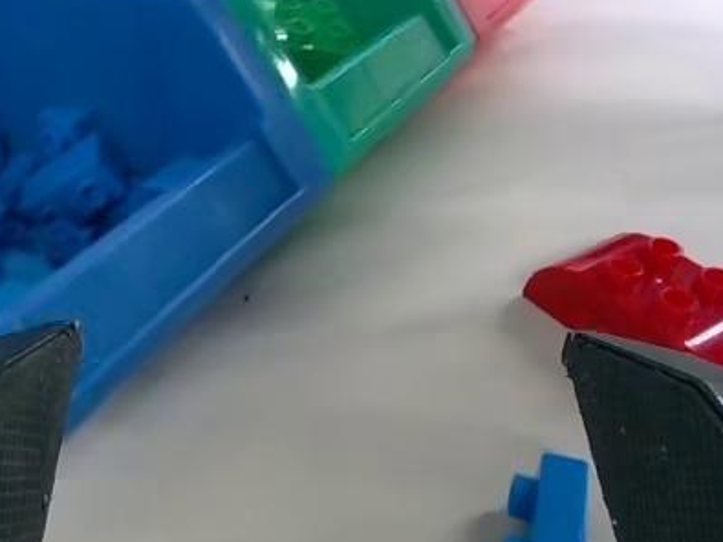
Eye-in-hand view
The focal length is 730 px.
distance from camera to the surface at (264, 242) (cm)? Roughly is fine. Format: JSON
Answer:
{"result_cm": 20}
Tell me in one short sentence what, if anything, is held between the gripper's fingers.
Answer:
The gripper isn't holding anything; its fingers are open.
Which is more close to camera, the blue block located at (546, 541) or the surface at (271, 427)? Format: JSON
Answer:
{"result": "blue block located at (546, 541)"}
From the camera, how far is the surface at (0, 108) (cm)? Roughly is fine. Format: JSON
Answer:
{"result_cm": 26}
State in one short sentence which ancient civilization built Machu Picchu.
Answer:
Machu Picchu was built by the Inca.
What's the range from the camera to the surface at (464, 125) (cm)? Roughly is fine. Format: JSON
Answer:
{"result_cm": 32}
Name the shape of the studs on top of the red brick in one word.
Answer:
Round
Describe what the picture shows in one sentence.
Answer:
An open gripper is over a white surface with a red toy brick and a blue one on the right, and blue, green and red bins at the upper left, with blue bricks in the blue bin.
